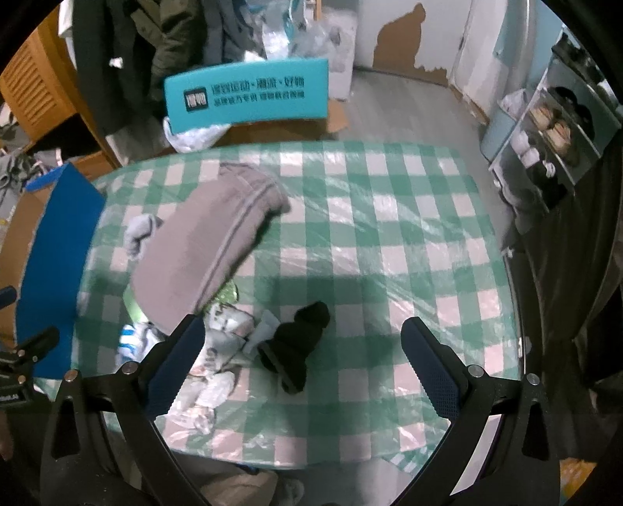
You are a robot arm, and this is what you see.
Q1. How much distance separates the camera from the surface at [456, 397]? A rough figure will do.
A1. That's 5 cm.

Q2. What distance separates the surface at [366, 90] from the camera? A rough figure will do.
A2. Estimated at 108 cm.

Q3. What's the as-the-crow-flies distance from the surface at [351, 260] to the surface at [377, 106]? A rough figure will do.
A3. 110 cm

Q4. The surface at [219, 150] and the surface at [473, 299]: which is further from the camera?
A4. The surface at [219, 150] sits farther back.

